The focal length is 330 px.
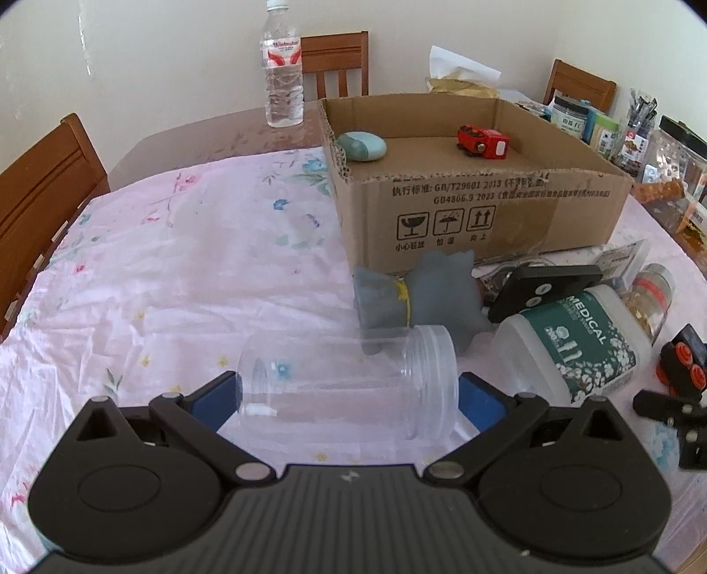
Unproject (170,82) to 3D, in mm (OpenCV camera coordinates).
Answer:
(-695, -829, 932)

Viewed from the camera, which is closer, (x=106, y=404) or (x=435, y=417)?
(x=106, y=404)

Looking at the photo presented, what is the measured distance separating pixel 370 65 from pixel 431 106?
96.7 cm

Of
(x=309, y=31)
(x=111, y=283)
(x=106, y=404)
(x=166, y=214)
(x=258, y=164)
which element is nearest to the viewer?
(x=106, y=404)

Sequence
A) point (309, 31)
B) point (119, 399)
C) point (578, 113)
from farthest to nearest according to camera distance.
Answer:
point (309, 31), point (578, 113), point (119, 399)

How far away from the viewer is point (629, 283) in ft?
0.52

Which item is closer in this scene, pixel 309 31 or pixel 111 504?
pixel 111 504

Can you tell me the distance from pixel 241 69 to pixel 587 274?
1.30m

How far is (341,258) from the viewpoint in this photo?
241 mm

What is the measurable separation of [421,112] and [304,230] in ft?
0.79

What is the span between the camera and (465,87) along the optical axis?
0.47m

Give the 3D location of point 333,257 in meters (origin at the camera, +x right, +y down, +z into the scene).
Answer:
(-0.012, -0.029, 0.242)

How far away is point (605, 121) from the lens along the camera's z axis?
0.38 m

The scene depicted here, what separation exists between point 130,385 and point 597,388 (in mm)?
256

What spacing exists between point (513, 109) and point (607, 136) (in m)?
0.26

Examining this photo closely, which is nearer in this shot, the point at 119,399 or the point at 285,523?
the point at 285,523

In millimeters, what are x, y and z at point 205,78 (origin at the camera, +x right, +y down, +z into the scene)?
(-553, -834, 965)

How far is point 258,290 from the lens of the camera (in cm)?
21.9

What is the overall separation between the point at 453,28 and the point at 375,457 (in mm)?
1482

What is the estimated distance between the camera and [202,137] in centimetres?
48.1

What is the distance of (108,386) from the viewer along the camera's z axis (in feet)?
0.53

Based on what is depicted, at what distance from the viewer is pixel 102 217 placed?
310 millimetres

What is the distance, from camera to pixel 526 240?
0.22 meters
